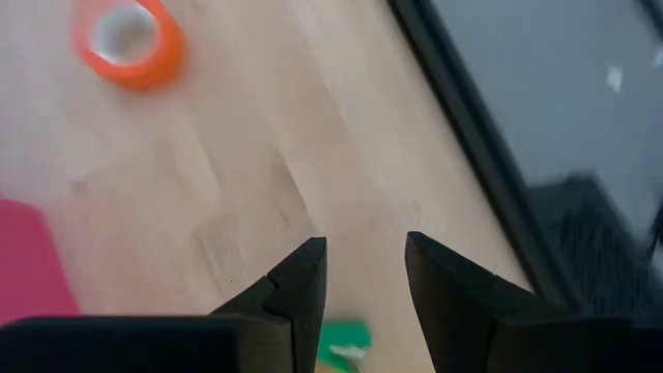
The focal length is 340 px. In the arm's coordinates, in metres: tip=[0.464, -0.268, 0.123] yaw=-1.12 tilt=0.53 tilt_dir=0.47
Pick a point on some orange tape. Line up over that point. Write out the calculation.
Orange tape: at (130, 36)
Where the gripper would land: (353, 246)
Gap right in the picture ≈ -0.147 m
Gap up in the picture ≈ 0.137 m
Picture right, in the arm's axes = (cos(yaw), sin(yaw)) = (cos(-1.12), sin(-1.12)) = (0.436, -0.900)
Picture up, in the arm's axes = (-sin(yaw), cos(yaw)) = (0.900, 0.436)
Move = gap right · picture right + gap up · picture up = -0.147 · (0.436, -0.900) + 0.137 · (0.900, 0.436) = (0.059, 0.192) m
Goal = tip + move = (0.464, -0.268) + (0.059, 0.192) = (0.523, -0.076) m
Length of the move = √(0.059² + 0.192²) = 0.201 m
Already lined up (within 0.02 m)? 0.201 ≥ 0.02, so no
